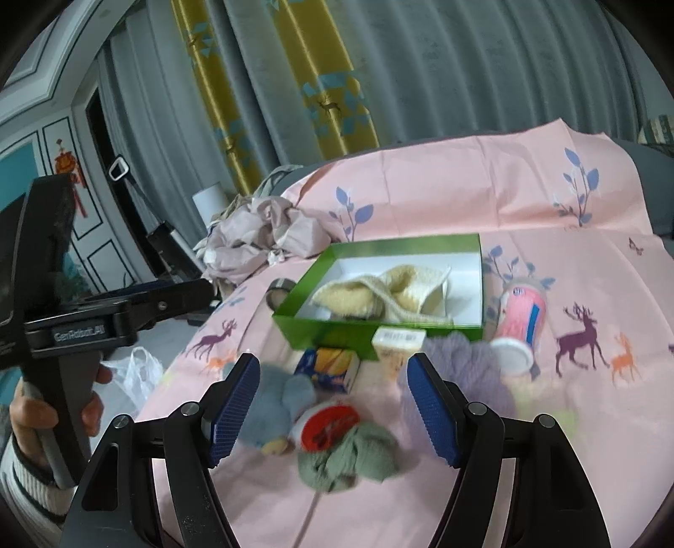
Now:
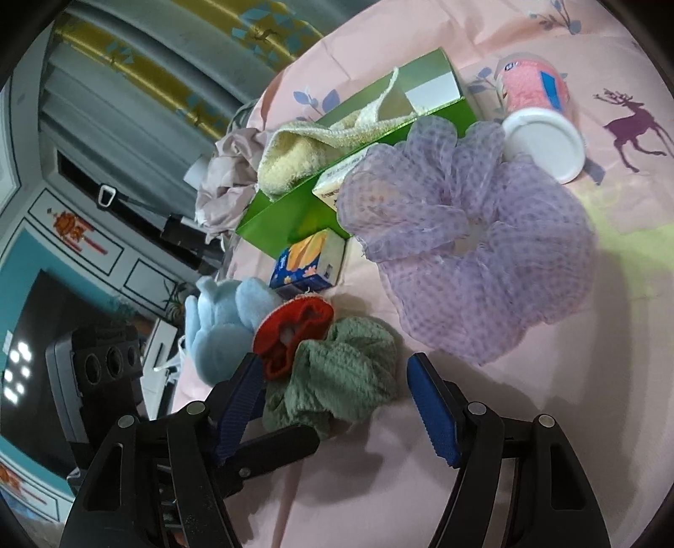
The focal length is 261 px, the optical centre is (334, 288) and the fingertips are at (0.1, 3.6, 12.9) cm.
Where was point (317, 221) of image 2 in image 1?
[346, 340]
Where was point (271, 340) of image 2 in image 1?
[318, 429]
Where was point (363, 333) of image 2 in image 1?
[377, 434]
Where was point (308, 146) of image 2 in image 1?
[370, 296]
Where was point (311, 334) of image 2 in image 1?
[343, 429]
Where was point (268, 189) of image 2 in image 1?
[327, 309]
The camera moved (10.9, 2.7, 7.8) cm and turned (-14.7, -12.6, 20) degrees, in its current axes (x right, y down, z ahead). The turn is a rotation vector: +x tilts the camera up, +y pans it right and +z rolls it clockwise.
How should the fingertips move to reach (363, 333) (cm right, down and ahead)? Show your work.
Match in image 1: (377, 434)
Lens distortion: too large to triangulate
Depth by eye ≈ 14.7 cm
Right of the camera = (x - centre x) · depth / focal length = (363 - 334) · 14.7 / 261 = 1.6 cm
Down from the camera = (y - centre y) · depth / focal length = (333 - 288) · 14.7 / 261 = 2.5 cm
From the fingertips = (right, down, depth) - fingertips = (1.6, 2.5, 14.7) - (0.1, 3.6, 12.9) = (1.5, -1.1, 1.8) cm
Between the fingers? no
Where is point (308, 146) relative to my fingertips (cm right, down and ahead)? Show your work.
Match in image 1: (370, 296)
Lens distortion: large, but it has little effect on this depth
Without the rotation = (370, 296) rotated by (14.7, 12.6, -20) degrees = (421, 203)
Disparity in x = 421 - 308 = 113 px
Pixels from centre = 421 - 334 = 87 px
Depth = (focal length · move right - pixels from centre · move ahead) / disparity = (261 · 10.9 - 87 · 7.8) / 113 = (2844.9 - 678.6) / 113 = 2166.3 / 113 = 19.2 cm
Right of the camera ≈ -2.1 cm
Down from the camera ≈ -11.8 cm
From the fingertips = (right, down, depth) - fingertips = (-2.1, -11.8, 19.2) - (0.1, 3.6, 12.9) = (-2.2, -15.4, 6.3) cm
Between the fingers? no
